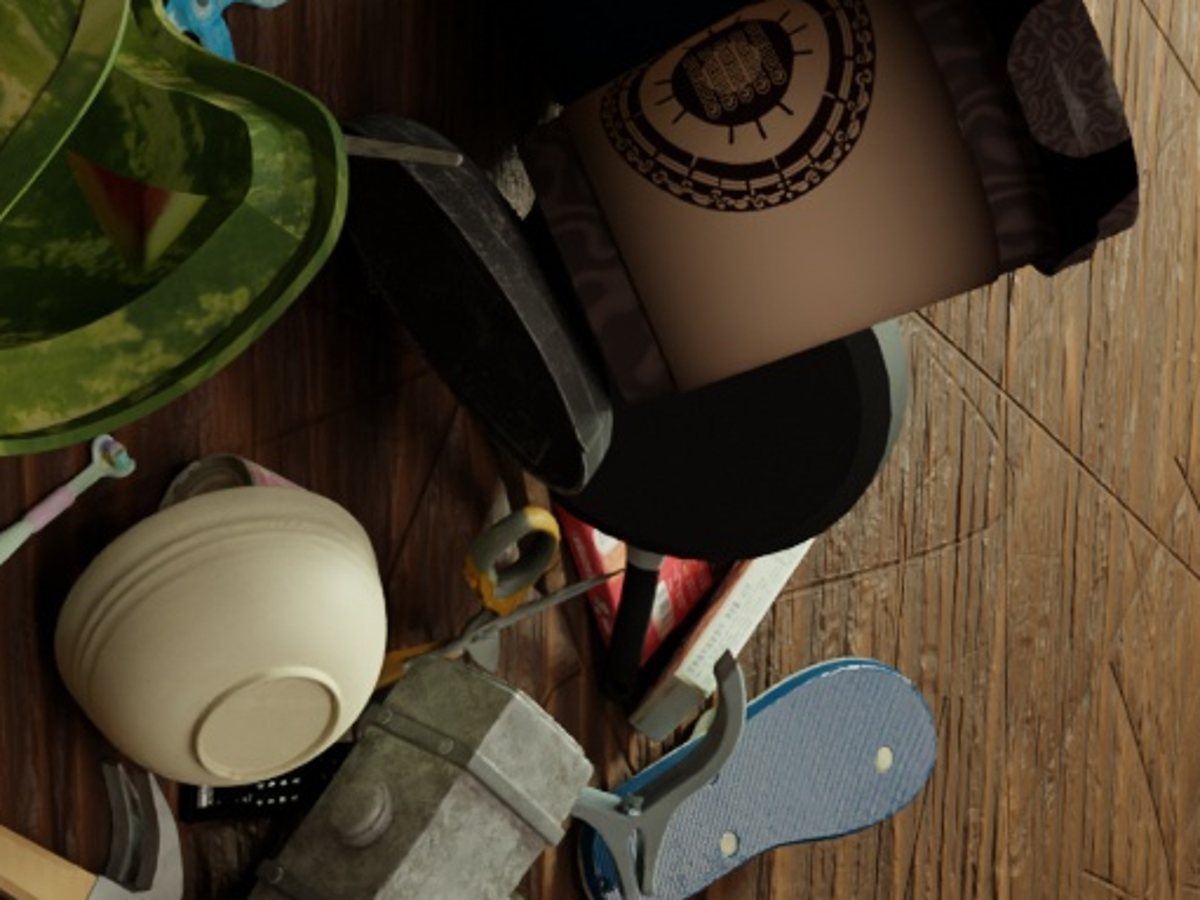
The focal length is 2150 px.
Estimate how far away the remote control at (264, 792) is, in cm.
108.0
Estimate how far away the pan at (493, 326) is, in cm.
105.9
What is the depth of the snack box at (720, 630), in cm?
129.2
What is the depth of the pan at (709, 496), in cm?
114.3
